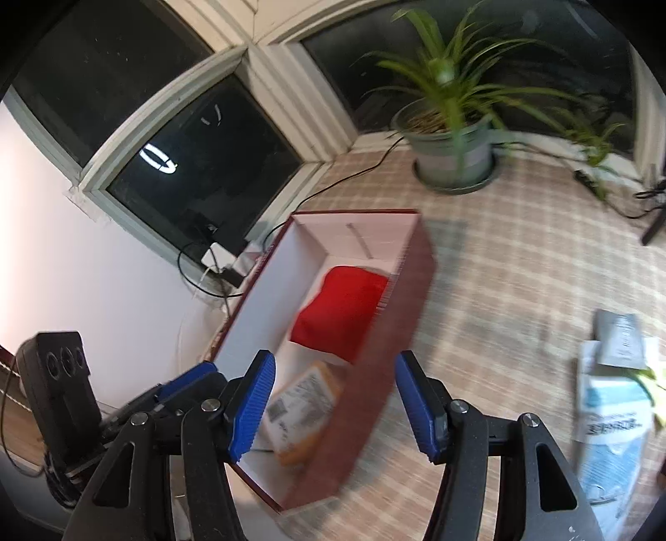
Locate any pouch with one point. -> (343, 318)
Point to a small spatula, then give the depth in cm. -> small spatula not found
Tell me the distance between the camera and the spot at pixel (245, 447). Use cm. Just the number. -> 6.9
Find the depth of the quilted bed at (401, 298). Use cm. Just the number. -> not visible
is the checked mat at (499, 299) more distant from the lens than the spot at pixel (430, 158)
Write 1 for yes and 0 for no. -> 0
